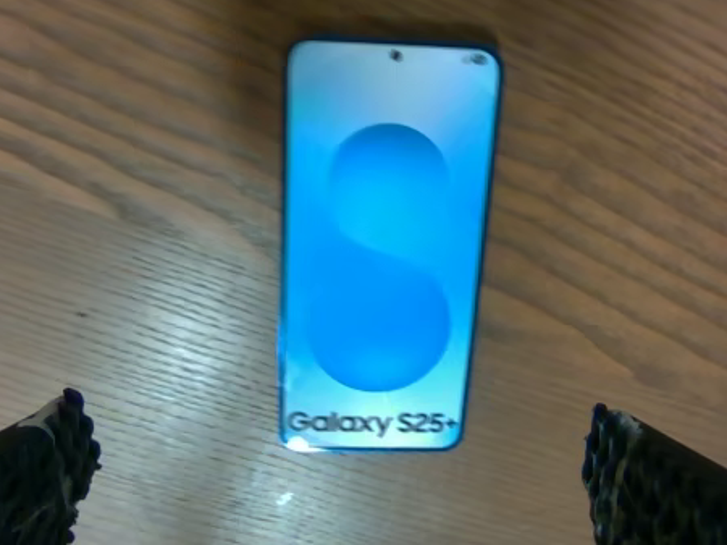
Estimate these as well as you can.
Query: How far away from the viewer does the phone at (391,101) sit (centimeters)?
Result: 17.9 centimeters
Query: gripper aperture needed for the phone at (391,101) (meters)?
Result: 0.073 meters
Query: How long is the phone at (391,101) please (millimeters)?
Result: 154 millimeters
